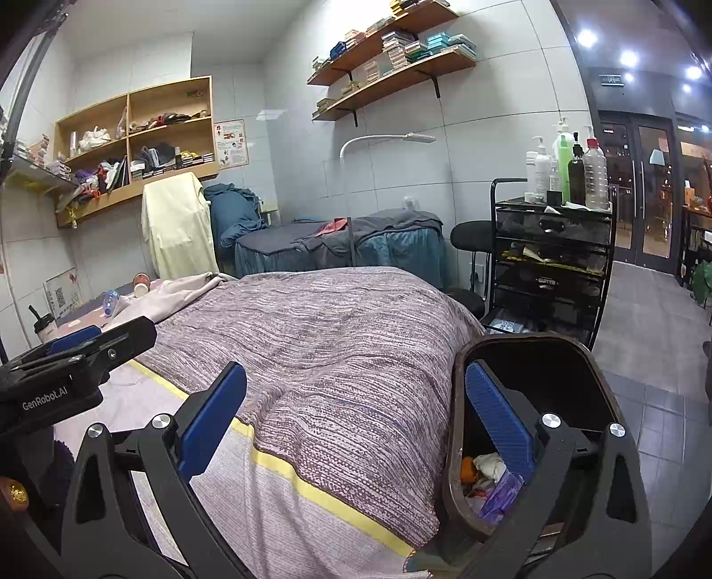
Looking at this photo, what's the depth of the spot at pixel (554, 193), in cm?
53.3 cm.
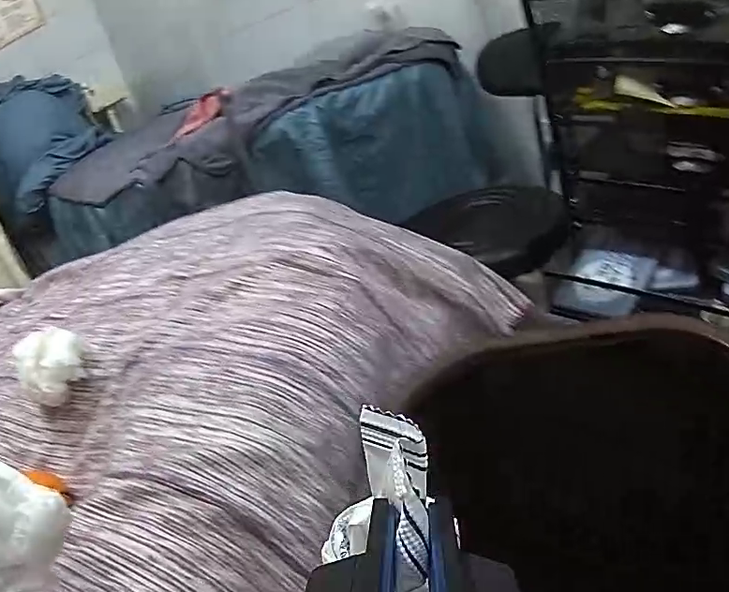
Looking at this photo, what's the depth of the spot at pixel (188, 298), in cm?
37.0 cm.
